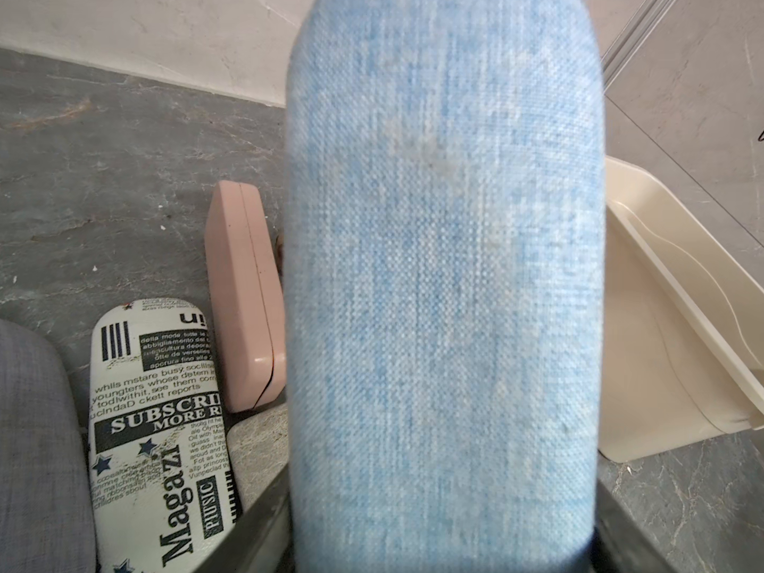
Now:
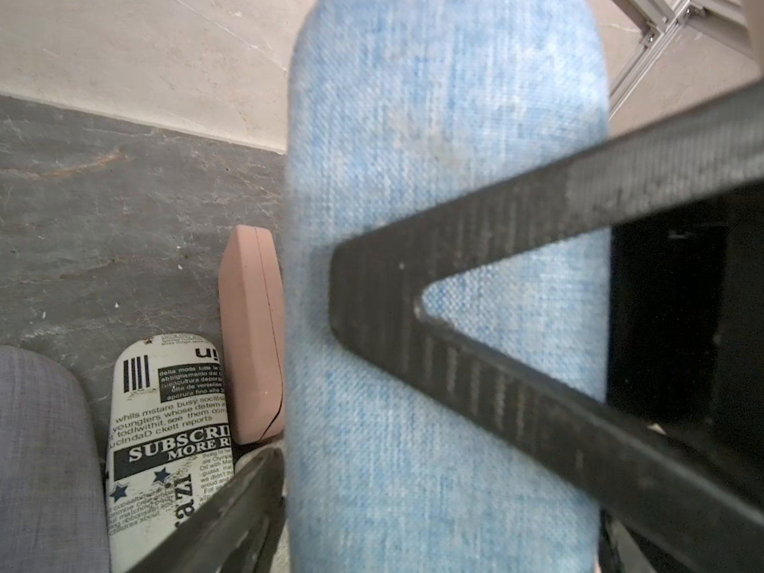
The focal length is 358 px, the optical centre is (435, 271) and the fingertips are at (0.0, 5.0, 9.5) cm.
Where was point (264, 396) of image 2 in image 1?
[255, 363]
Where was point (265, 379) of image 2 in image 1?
[256, 345]
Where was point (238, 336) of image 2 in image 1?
[226, 301]
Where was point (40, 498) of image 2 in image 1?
[10, 474]
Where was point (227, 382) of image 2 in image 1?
[216, 348]
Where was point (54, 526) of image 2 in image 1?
[27, 503]
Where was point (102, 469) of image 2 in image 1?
[84, 441]
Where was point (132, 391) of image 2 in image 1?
[112, 360]
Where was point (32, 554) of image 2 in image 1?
[2, 534]
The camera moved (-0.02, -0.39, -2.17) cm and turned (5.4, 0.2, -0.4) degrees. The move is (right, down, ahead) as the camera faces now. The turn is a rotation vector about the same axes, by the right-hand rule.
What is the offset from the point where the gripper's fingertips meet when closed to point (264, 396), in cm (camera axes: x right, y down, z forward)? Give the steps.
Match in image 1: (255, 363)
Lens distortion: small
With the camera's turn undone = (255, 363) rotated by (-5.4, -0.2, 0.4) degrees = (247, 399)
Shift in x = 247 - 264 = -17 px
Pixels from centre = 247 - 435 = -188 px
Depth = (focal length * move right - pixels from centre * move ahead) / shift = (358 * (-0.02) - (-188) * (-2.17)) / (-17) = (-7.16 - 407.96) / (-17) = -415.12 / (-17) = 24.4 cm
Right of the camera: about -11.7 cm
Down from the camera: about 8.0 cm
Offset = (right, down, depth) - fingertips = (-11.7, 8.0, 24.4) - (0.0, 5.0, 9.5) = (-11.7, 3.0, 14.9) cm
If I closed now, would that point be between the fingertips? no
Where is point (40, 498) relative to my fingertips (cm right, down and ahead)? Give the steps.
Match in image 1: (10, 474)
Lens distortion: small
With the camera's turn undone = (10, 474) rotated by (-5.4, -0.2, 0.4) degrees = (-21, 519)
Shift in x = -21 - 40 = -61 px
Pixels from centre = -21 - 435 = -456 px
Depth = (focal length * move right - pixels from centre * move ahead) / shift = (358 * (-0.02) - (-456) * (-2.17)) / (-61) = (-7.16 - 989.52) / (-61) = -996.68 / (-61) = 16.3 cm
Right of the camera: about -18.0 cm
Down from the camera: about 9.7 cm
Offset = (right, down, depth) - fingertips = (-18.0, 9.7, 16.3) - (0.0, 5.0, 9.5) = (-18.0, 4.7, 6.8) cm
If I closed now, would that point be between the fingertips? no
